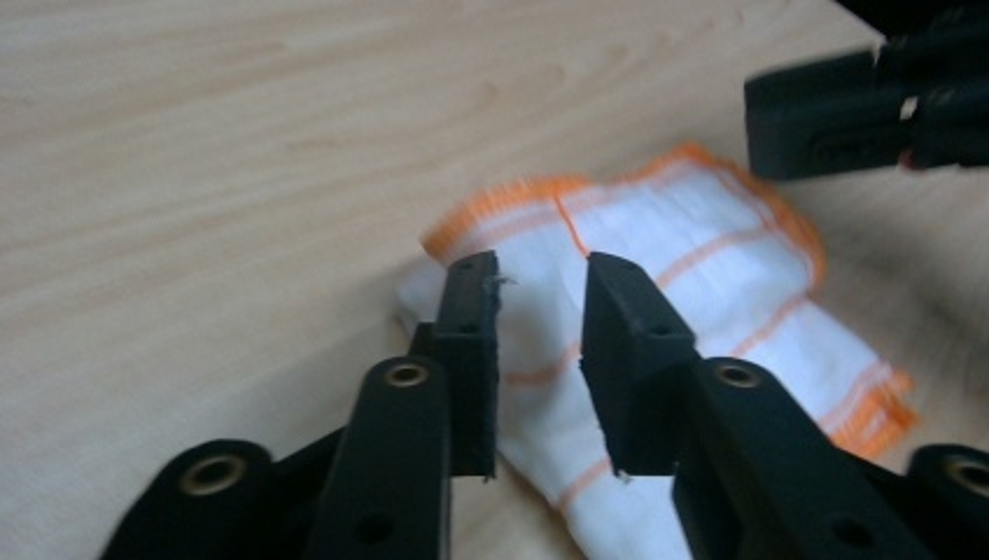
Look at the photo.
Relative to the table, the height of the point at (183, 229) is 0.000 m.
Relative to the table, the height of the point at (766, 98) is 0.051 m.
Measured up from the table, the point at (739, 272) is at 0.030 m.
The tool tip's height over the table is 0.053 m.
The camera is 0.149 m above the table.
